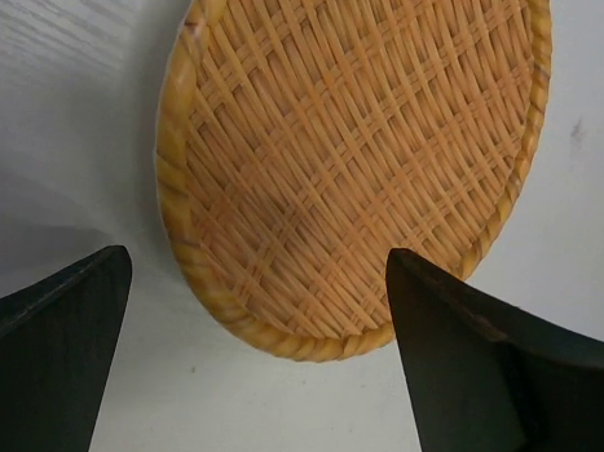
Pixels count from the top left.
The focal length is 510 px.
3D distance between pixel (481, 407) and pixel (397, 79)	13 centimetres
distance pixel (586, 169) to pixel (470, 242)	14 centimetres
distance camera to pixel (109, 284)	13 centimetres
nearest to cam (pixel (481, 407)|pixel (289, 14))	pixel (481, 407)
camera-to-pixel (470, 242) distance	23 centimetres
